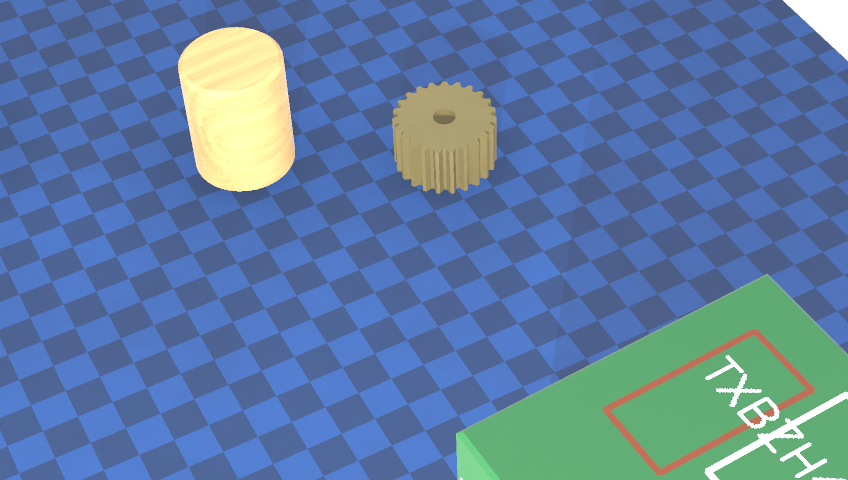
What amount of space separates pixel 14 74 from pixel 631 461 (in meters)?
0.434

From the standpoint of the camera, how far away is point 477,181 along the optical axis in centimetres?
58.5

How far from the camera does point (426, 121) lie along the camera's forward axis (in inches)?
22.85

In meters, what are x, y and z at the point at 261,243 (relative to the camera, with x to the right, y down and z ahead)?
(-0.055, 0.001, 0.571)

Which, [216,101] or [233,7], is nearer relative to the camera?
[216,101]

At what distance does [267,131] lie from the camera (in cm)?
57.1

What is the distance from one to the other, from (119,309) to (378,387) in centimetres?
9.3

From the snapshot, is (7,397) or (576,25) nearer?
(7,397)

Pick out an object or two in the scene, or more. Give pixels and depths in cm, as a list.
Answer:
- gear (445, 137): 57.5 cm

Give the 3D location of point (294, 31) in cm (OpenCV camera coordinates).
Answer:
(-5.0, -8.0, 64.5)

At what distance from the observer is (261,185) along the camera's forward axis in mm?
586

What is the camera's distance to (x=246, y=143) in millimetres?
570

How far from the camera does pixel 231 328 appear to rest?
1.793 feet

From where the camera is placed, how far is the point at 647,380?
26.3 centimetres

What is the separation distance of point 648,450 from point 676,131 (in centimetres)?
35.8

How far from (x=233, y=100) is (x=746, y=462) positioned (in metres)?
0.332

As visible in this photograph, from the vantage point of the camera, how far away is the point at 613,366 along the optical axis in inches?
10.45
